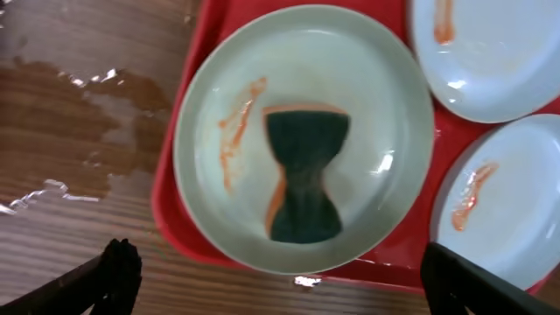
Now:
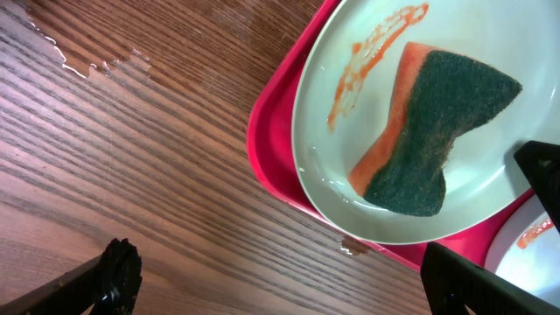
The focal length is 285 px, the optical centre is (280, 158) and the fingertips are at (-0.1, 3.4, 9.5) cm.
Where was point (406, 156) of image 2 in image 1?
[289, 195]
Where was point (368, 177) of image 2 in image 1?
[271, 219]
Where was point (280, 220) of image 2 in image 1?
[226, 279]
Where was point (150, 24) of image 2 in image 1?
[54, 161]
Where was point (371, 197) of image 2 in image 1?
[277, 236]
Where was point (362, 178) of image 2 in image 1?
[269, 222]
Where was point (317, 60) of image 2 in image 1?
[192, 142]
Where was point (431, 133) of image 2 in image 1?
[297, 173]
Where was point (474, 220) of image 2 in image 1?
[394, 223]
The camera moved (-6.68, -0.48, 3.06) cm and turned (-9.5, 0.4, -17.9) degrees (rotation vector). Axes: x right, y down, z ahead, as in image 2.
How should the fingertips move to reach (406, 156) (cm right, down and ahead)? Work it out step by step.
Same point in image 1: (289, 195)
Lens distortion: small
With the camera's turn undone = (289, 195) rotated by (9.5, -0.4, 17.9) degrees = (283, 149)
Parallax in x = 283 - 406 = -123 px
Pixels from centre = 283 - 280 = 3 px
Depth = (focal length * move right - pixels from centre * move ahead) / parallax = (285 * (-6.68) - 3 * 3.06) / (-123) = (-1903.8 - 9.18) / (-123) = -1912.98 / (-123) = 15.6 cm
Right of the camera = (x - centre x) * depth / focal length = (406 - 280) * 15.6 / 285 = 6.9 cm
Down from the camera = (y - centre y) * depth / focal length = (156 - 158) * 15.6 / 285 = -0.1 cm
Offset = (right, down, depth) - fingertips = (6.9, -0.1, 15.6) - (-0.1, 3.4, 9.5) = (7.0, -3.5, 6.1) cm
Is that point where the fingertips would close? no
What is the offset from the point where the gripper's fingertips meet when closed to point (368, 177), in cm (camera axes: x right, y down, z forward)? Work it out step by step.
Same point in image 1: (271, 219)
Lens distortion: small
With the camera's turn undone = (271, 219) rotated by (9.5, -0.4, 17.9) degrees = (259, 166)
Parallax in x = 259 - 368 = -109 px
Pixels from centre = 259 - 280 = -21 px
Depth = (focal length * move right - pixels from centre * move ahead) / parallax = (285 * (-6.68) - (-21) * 3.06) / (-109) = (-1903.8 - (-64.26)) / (-109) = -1839.54 / (-109) = 16.9 cm
Right of the camera = (x - centre x) * depth / focal length = (368 - 280) * 16.9 / 285 = 5.2 cm
Down from the camera = (y - centre y) * depth / focal length = (177 - 158) * 16.9 / 285 = 1.1 cm
Offset = (right, down, depth) - fingertips = (5.2, 1.1, 16.9) - (-0.1, 3.4, 9.5) = (5.3, -2.3, 7.4) cm
Is that point where the fingertips would close? no
